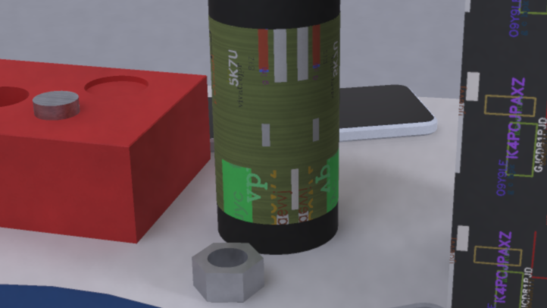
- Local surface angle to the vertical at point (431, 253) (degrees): 90°
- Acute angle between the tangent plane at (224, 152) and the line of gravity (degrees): 0°
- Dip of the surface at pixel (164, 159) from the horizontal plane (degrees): 90°
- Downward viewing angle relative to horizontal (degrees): 23°
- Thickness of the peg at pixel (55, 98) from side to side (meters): 0.021 meters
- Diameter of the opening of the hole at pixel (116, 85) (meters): 0.032 meters
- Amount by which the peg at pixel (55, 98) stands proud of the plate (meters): 0.007 meters
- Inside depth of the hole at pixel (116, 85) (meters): 0.003 meters
